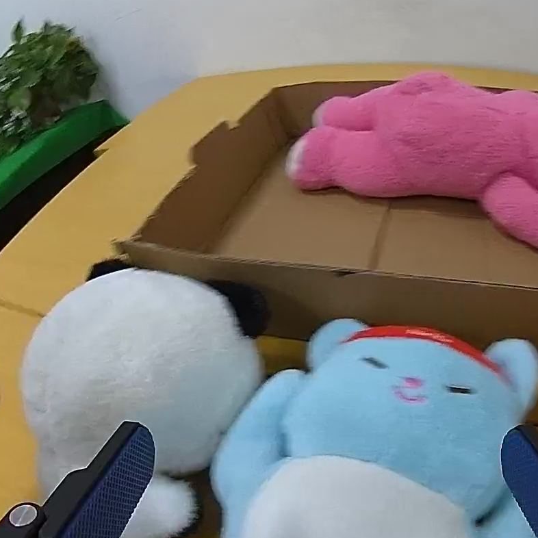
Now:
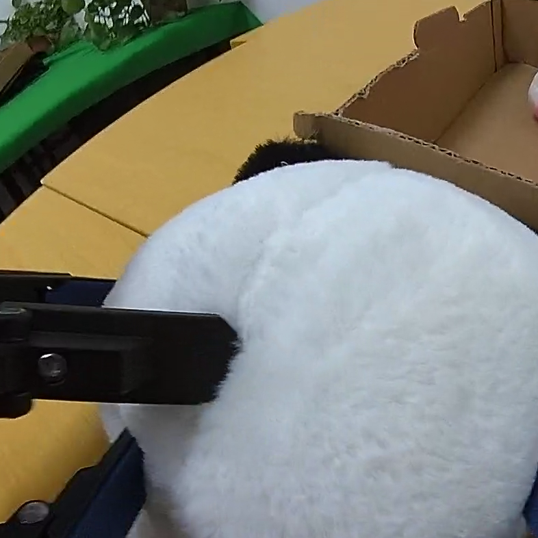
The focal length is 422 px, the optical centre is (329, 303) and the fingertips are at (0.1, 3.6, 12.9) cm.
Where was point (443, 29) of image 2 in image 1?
[215, 143]
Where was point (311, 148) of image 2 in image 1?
[124, 260]
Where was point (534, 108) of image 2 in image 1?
[291, 180]
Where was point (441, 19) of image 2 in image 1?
[211, 137]
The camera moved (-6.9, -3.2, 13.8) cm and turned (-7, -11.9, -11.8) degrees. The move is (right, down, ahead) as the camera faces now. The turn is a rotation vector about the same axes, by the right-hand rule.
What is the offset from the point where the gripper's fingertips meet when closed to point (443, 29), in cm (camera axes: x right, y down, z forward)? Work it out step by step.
In image 1: (215, 143)
Lens distortion: too large to triangulate
Depth by eye ≈ 23.0 cm
Right of the camera ≈ 7.6 cm
Down from the camera ≈ -18.2 cm
From the fingertips = (right, down, depth) - fingertips = (7.6, -18.2, 23.0) - (0.1, 3.6, 12.9) = (7.5, -21.8, 10.1) cm
Between the fingers? no
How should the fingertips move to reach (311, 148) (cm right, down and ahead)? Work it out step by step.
In image 1: (124, 260)
Lens distortion: too large to triangulate
Depth by eye ≈ 14.6 cm
Right of the camera ≈ -0.7 cm
Down from the camera ≈ -5.6 cm
From the fingertips = (right, down, depth) - fingertips = (-0.7, -5.6, 14.6) - (0.1, 3.6, 12.9) = (-0.8, -9.2, 1.7) cm
Between the fingers? no
